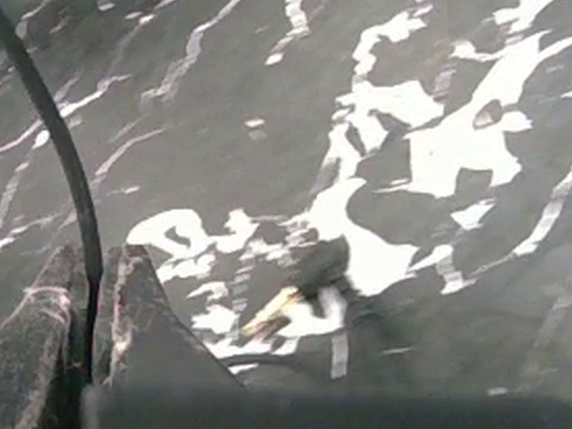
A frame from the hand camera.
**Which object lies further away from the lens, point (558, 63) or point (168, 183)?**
Point (168, 183)

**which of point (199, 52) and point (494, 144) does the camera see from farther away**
Point (199, 52)

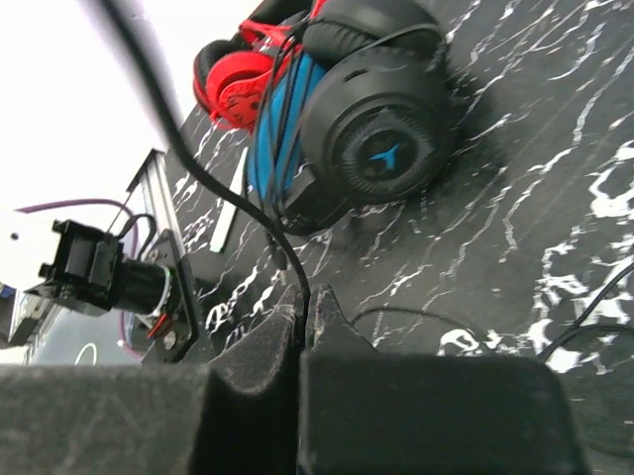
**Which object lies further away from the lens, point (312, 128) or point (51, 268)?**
Point (51, 268)

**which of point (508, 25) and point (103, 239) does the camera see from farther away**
Point (103, 239)

